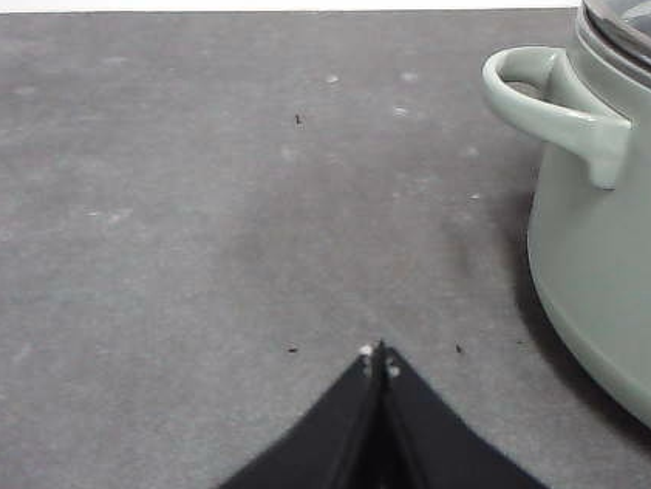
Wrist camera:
Q: distance from camera to the point at (226, 140), in centimeters? Format: JSON
A: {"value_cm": 48.2}
Q: distance from camera to the point at (610, 324), in centimeters? Format: JSON
A: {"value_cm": 24.3}
Q: distance from camera to the point at (534, 409), in centimeters? Format: JSON
A: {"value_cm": 27.5}
Q: distance from camera to the point at (398, 140), in centimeters? Format: JSON
A: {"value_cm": 47.9}
Q: distance from camera to the point at (602, 460), in centimeters? Format: JSON
A: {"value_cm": 25.4}
